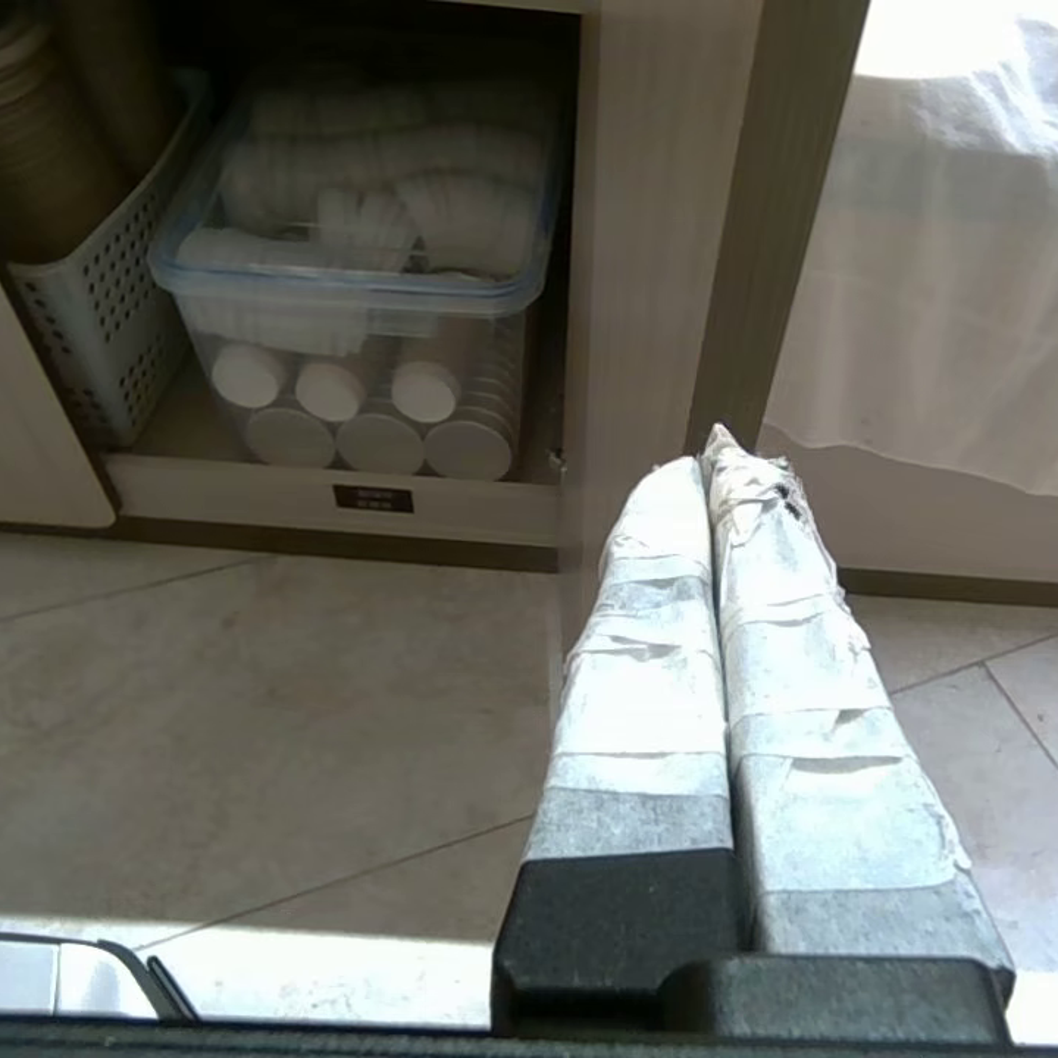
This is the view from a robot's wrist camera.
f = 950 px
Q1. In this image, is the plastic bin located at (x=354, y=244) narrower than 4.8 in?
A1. no

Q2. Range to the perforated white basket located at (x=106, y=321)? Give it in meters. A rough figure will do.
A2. It's about 0.81 m away.

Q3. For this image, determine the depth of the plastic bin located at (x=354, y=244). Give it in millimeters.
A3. Roughly 783 mm from the viewpoint.

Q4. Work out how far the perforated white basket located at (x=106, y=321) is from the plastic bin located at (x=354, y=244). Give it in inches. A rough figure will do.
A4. roughly 9 in

